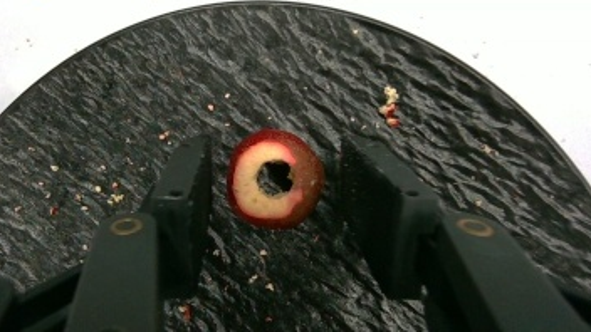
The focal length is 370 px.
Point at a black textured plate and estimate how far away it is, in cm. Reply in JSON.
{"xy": [291, 66], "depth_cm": 12.0}
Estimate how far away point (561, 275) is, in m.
0.103
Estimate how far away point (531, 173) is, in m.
0.107
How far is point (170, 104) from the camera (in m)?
0.122
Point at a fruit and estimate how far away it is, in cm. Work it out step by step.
Position in the image: (276, 171)
Opposite edges: (275, 129), (275, 227)
Span in the image = 227 - 129 = 98 px
True span ≈ 2.8 cm
Distance = focal length × true span / span in the image = 370 × 2.8 / 98 = 10.6 cm
